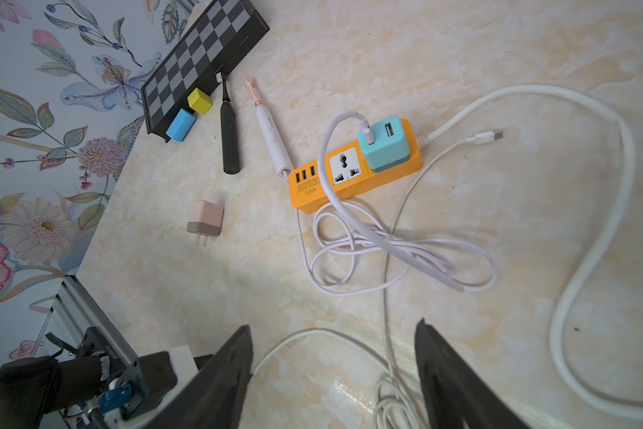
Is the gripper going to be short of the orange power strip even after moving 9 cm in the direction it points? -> yes
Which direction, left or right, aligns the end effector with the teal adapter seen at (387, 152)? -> Right, judging by the image.
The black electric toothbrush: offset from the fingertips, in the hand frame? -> Go 17.9 cm to the left, 0.8 cm up and 34.3 cm forward.
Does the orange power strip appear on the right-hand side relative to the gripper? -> no
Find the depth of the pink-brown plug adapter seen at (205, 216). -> Around 35.9 cm.
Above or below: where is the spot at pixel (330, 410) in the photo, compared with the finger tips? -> The spot at pixel (330, 410) appears below the finger tips in the photo.
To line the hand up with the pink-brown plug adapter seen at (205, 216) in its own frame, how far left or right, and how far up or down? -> The sideways and vertical offset from the gripper's axis to the pink-brown plug adapter seen at (205, 216) is 19.6 cm to the left and 8.6 cm down.
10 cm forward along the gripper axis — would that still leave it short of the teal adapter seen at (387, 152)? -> yes
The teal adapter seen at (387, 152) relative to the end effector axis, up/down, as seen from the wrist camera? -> A correction of 3.1 cm up.
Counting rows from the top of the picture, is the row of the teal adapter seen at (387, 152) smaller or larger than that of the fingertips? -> The row number is smaller for the teal adapter seen at (387, 152).
